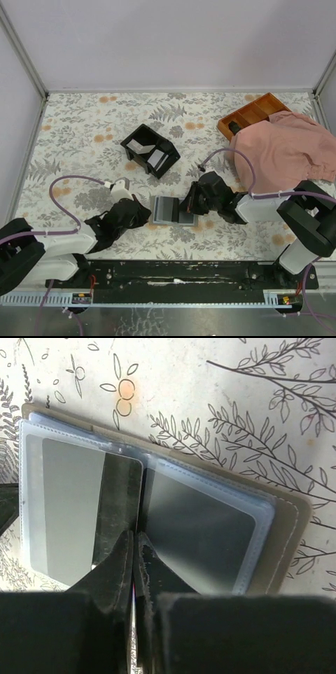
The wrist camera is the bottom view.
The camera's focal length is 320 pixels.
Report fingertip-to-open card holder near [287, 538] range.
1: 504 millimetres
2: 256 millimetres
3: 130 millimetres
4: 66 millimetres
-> 4: 66 millimetres
